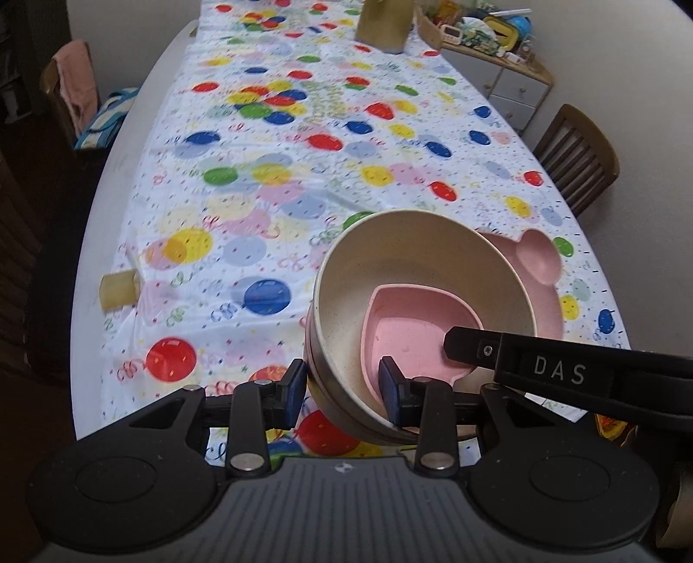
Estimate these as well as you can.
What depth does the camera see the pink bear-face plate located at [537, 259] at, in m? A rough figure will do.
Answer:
about 0.34 m
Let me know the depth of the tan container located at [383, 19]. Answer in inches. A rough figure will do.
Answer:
about 23 in
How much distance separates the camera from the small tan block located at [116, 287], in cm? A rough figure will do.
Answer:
about 26 cm
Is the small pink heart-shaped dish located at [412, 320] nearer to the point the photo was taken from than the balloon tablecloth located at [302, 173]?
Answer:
yes
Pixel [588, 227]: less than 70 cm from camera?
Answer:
no
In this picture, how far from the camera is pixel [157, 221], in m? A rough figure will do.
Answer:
about 0.32 m
